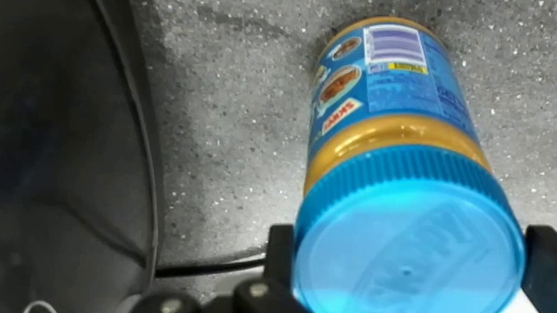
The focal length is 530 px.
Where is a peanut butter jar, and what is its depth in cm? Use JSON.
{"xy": [398, 91], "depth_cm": 20.0}
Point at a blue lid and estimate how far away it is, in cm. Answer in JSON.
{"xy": [410, 270], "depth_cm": 15.9}
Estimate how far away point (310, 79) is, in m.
0.287
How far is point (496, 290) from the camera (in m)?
0.161
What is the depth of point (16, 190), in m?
0.187
